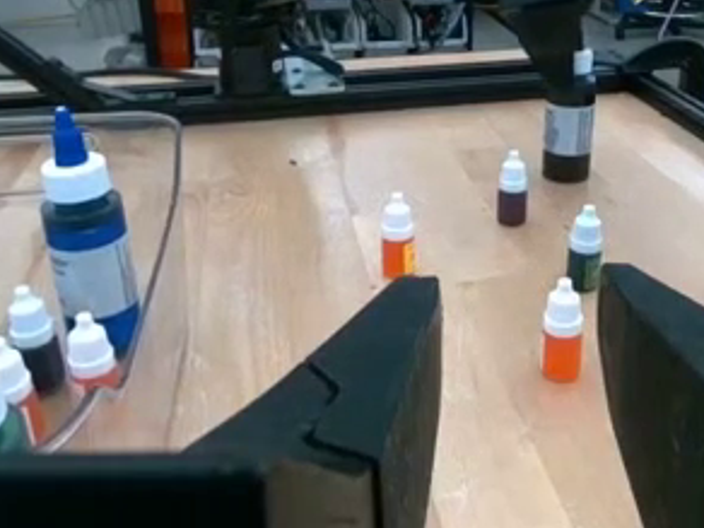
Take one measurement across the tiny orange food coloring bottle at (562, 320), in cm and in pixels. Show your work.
Physical size ≈ 4.7 cm
Edge pixels: (562, 278), (562, 382)
Size in pixels = 382 - 278 = 104 px
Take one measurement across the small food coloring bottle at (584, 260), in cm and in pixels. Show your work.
Physical size ≈ 4.5 cm
Edge pixels: (584, 208), (584, 290)
Size in pixels = 290 - 208 = 82 px
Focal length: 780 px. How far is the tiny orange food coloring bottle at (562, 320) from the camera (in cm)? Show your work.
Depth = focal length × physical size / size in pixels = 780 × 4.7 / 104 = 35.2 cm
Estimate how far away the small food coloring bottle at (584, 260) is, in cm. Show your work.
Depth = focal length × physical size / size in pixels = 780 × 4.5 / 82 = 42.8 cm
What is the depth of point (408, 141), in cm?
64.6
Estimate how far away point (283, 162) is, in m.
0.605
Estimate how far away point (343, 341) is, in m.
0.079
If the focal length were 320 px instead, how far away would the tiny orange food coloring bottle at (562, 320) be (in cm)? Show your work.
Depth = focal length × physical size / size in pixels = 320 × 4.7 / 104 = 14.5 cm
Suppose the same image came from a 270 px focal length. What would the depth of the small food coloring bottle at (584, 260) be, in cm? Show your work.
Depth = focal length × physical size / size in pixels = 270 × 4.5 / 82 = 14.8 cm
